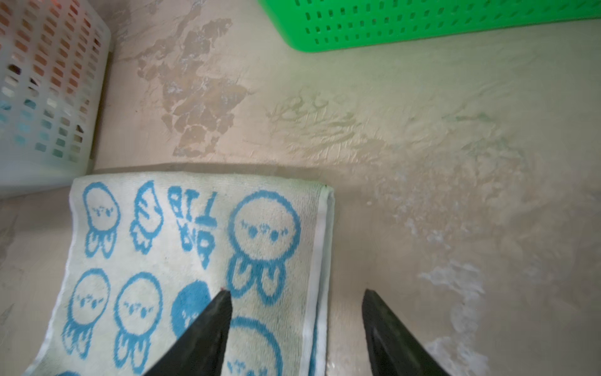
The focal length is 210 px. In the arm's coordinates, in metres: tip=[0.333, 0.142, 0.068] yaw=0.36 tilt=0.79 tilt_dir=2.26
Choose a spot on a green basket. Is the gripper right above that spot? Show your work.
Green basket: at (315, 25)
Where the gripper would land: (317, 287)
Offset right in the image ≈ 0.012 m
Offset up in the image ≈ 0.159 m
Image right, in the arm's axes = (cos(yaw), sin(yaw)) = (cos(0.36), sin(0.36)) = (0.936, 0.352)
Image up, in the arm's axes = (-sin(yaw), cos(yaw)) = (-0.352, 0.936)
Move = offset right * image right + offset up * image up = 0.012 * (0.936, 0.352) + 0.159 * (-0.352, 0.936) = (-0.045, 0.153) m
Target = tip + move = (0.333, 0.142) + (-0.045, 0.153) = (0.288, 0.295) m
Length of the move = sqrt((-0.045)^2 + 0.153^2) = 0.159 m
Lined up (within 0.02 m)? 0.159 >= 0.02, so no
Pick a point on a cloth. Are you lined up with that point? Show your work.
Cloth: at (176, 237)
Where the gripper would land: (317, 287)
Offset right in the image ≈ -0.119 m
Offset up in the image ≈ 0.032 m
Image right, in the arm's axes = (cos(yaw), sin(yaw)) = (cos(0.36), sin(0.36)) = (0.936, 0.352)
Image up, in the arm's axes = (-sin(yaw), cos(yaw)) = (-0.352, 0.936)
Move = offset right * image right + offset up * image up = -0.119 * (0.936, 0.352) + 0.032 * (-0.352, 0.936) = (-0.123, -0.012) m
Target = tip + move = (0.333, 0.142) + (-0.123, -0.012) = (0.210, 0.130) m
Length of the move = sqrt((-0.123)^2 + (-0.012)^2) = 0.124 m
Lined up (within 0.02 m)? 0.124 >= 0.02, so no
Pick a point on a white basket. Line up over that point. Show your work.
White basket: at (55, 35)
Where the gripper would land: (317, 287)
Offset right in the image ≈ -0.236 m
Offset up in the image ≈ 0.207 m
Image right, in the arm's axes = (cos(yaw), sin(yaw)) = (cos(0.36), sin(0.36)) = (0.936, 0.352)
Image up, in the arm's axes = (-sin(yaw), cos(yaw)) = (-0.352, 0.936)
Move = offset right * image right + offset up * image up = -0.236 * (0.936, 0.352) + 0.207 * (-0.352, 0.936) = (-0.294, 0.111) m
Target = tip + move = (0.333, 0.142) + (-0.294, 0.111) = (0.039, 0.253) m
Length of the move = sqrt((-0.294)^2 + 0.111^2) = 0.314 m
Lined up already (within 0.02 m)? 0.314 >= 0.02, so no
